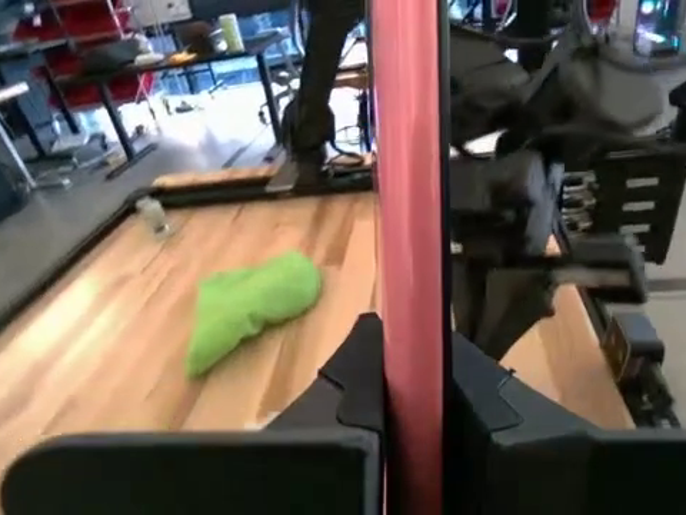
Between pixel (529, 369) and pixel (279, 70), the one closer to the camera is pixel (529, 369).
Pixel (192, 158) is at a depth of 3.6 m.
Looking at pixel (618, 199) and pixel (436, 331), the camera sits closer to pixel (436, 331).
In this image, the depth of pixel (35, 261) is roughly 2.5 m.
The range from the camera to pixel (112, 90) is 3.6 m.
